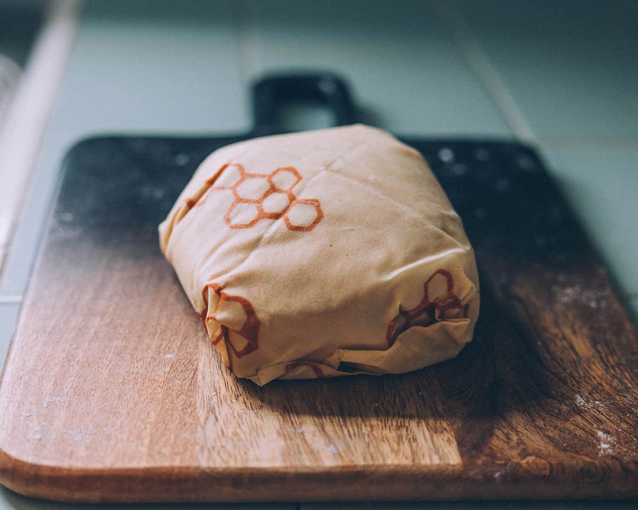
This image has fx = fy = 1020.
Is it more than 28 cm from the camera to pixel [452, 431]? True or false?
Answer: true
Guess how far the wrapped dough ball at [322, 257] is from the lens. Use cm. Round it. Tell me briefly.
Answer: It's about 41 cm away.
Let me know the depth of pixel [419, 418]. Use cm. Round it. Tell me briefly.
Answer: Looks like 40 cm.
Estimate the distance between the camera and pixel [327, 194]. Use cm. Round it. Tell me briefly.
Answer: That's 43 cm.
how far away is pixel [402, 415] from the camera in this shot
Use cm. Round it. Tell me briefly.
Answer: Somewhere near 40 cm.
